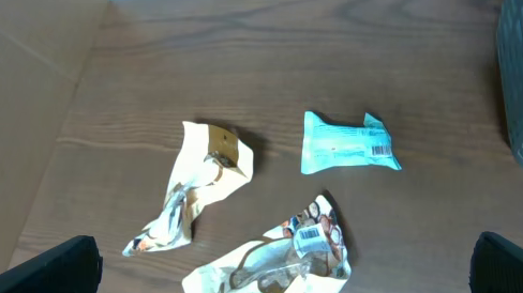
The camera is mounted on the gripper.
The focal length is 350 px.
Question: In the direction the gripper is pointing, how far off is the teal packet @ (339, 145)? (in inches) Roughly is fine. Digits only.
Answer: 13

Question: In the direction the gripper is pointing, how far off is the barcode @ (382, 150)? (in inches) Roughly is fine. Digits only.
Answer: 12

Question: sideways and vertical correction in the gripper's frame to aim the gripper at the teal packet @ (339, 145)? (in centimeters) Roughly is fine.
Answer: right 9 and down 14

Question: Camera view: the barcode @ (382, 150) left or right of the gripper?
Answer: right

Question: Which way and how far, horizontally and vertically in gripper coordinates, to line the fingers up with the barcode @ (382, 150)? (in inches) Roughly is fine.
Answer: right 6 and down 5

